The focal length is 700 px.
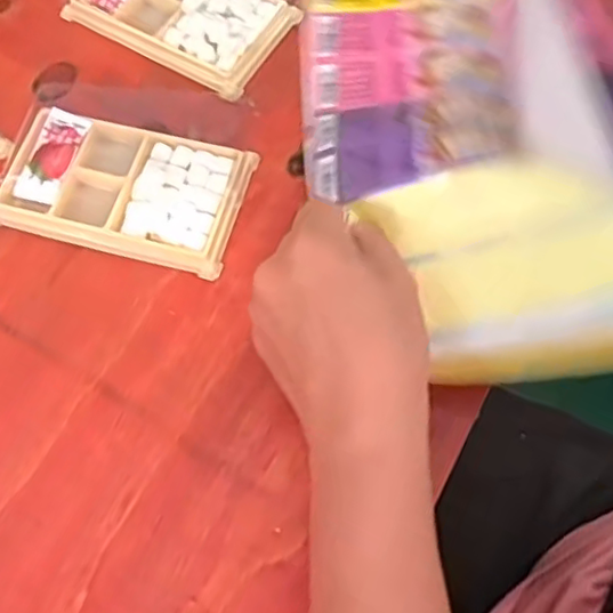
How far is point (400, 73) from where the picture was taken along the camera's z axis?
16.16 inches

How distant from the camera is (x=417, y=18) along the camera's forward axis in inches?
16.79

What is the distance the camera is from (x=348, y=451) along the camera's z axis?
274mm

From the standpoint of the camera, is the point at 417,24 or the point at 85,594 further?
the point at 417,24

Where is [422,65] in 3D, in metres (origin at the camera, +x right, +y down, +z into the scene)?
(0.069, -0.144, 0.410)

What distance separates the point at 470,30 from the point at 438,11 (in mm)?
26

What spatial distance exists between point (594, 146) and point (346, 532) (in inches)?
7.47

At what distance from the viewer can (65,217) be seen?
1.234 feet

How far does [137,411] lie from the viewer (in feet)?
1.14

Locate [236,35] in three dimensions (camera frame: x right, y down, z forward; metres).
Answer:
(-0.043, -0.167, 0.415)

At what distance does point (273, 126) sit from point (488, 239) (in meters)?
0.15

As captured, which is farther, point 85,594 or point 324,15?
point 324,15

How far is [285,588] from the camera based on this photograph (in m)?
0.33

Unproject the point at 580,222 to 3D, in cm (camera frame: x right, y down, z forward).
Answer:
(11.8, -3.8, 31.1)

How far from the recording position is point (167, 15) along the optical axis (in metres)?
0.43

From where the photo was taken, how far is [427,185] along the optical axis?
0.34 m

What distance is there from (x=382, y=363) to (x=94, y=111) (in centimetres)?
24.3

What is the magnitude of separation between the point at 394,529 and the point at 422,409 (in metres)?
0.04

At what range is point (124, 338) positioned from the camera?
361 mm

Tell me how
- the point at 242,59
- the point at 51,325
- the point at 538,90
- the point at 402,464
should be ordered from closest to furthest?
the point at 402,464, the point at 538,90, the point at 51,325, the point at 242,59

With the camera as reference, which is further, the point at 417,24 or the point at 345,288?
the point at 417,24

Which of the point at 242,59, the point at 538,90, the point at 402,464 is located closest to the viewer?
the point at 402,464

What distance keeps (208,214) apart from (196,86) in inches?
3.66
